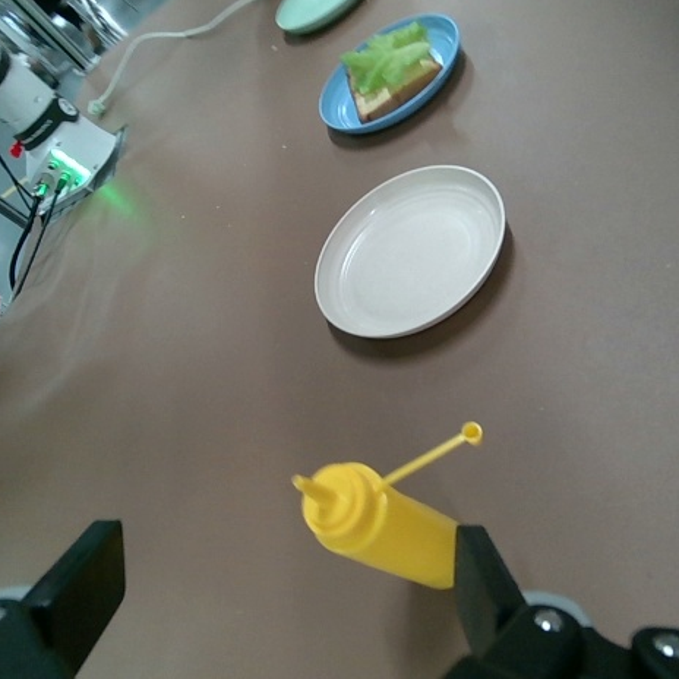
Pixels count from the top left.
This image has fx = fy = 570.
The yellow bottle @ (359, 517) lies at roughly 28.0 centimetres from the camera.
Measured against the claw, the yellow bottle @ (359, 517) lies right.
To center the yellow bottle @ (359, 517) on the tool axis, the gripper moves 2.6 centimetres right and 4.6 centimetres down.
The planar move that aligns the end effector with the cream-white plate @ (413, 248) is 9.6 centimetres right and 9.4 centimetres up.
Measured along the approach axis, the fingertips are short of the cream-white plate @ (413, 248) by 40.9 centimetres.
